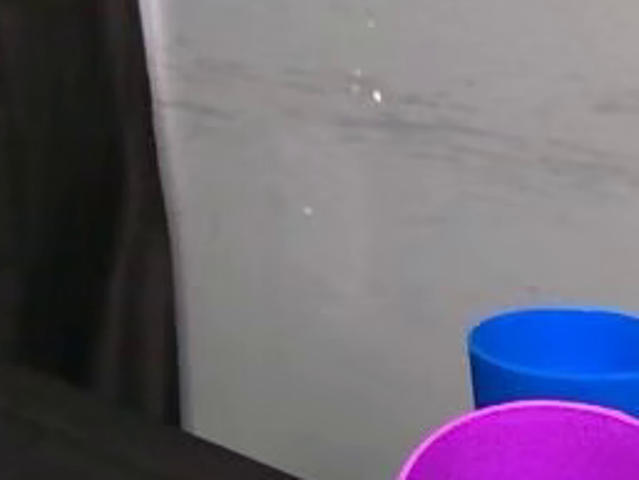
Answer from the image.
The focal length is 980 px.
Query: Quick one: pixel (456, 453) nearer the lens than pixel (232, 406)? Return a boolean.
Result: True
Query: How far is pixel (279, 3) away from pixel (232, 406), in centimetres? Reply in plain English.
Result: From pixel (279, 3) to pixel (232, 406) it is 42.9 cm.
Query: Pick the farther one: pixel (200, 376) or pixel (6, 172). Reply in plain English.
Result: Of pixel (200, 376) and pixel (6, 172), the one sitting further away is pixel (200, 376).
